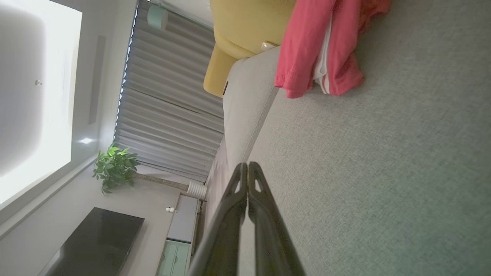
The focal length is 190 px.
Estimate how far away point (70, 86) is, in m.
2.598
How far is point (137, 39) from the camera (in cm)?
320.2
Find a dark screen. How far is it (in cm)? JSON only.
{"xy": [99, 242], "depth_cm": 227.3}
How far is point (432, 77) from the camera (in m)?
0.124
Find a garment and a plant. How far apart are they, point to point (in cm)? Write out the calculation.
Garment: pixel (318, 46), depth ≈ 18.4 cm
Plant: pixel (115, 166), depth ≈ 309.0 cm
Offset in the image plane ≈ 224.7 cm
Depth offset = 309.0 - 18.4 = 290.6 cm
Straight-line distance = √(offset in the image plane² + depth offset²) = √(224.7² + 290.6²) = 367.3 cm
